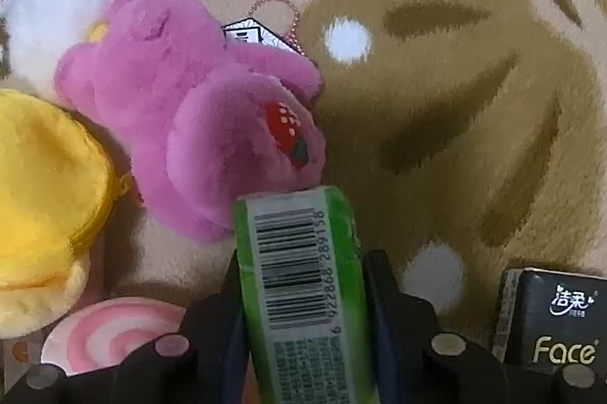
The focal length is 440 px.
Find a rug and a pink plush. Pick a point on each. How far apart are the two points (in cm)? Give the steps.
Rug: at (572, 62), depth ≈ 17.3 cm
Pink plush: at (209, 113), depth ≈ 12.9 cm
Gap across the image ≈ 15.4 cm
Depth gap = 17.3 - 12.9 = 4.4 cm
Total distance = √(gap across the image² + depth gap²) = √(15.4² + 4.4²) = 16.0 cm
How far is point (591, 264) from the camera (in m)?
0.15
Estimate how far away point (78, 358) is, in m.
0.10
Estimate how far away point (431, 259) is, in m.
0.16
